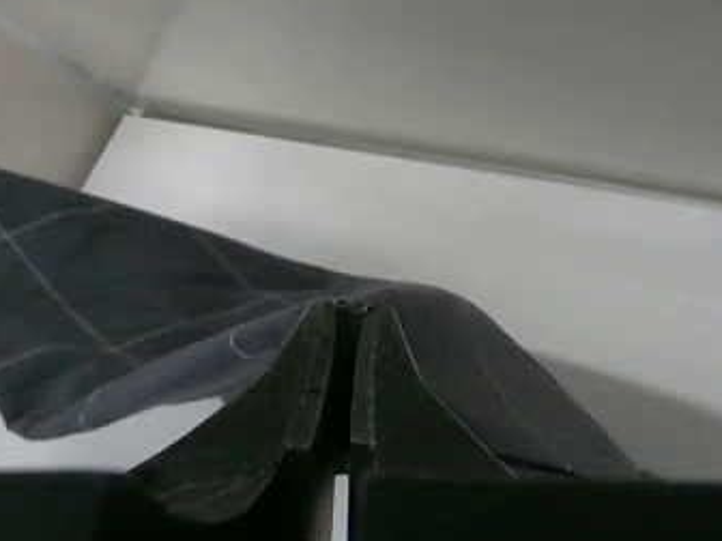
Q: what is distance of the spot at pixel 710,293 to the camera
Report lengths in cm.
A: 48.8 centimeters.
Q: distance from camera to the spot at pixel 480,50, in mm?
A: 467 millimeters.
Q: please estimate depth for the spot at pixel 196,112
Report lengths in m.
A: 0.869 meters.
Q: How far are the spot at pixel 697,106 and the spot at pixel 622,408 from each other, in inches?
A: 7.0 inches.
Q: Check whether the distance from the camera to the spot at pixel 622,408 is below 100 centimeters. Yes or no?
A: Yes.
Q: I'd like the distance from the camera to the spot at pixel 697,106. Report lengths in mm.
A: 421 millimeters.
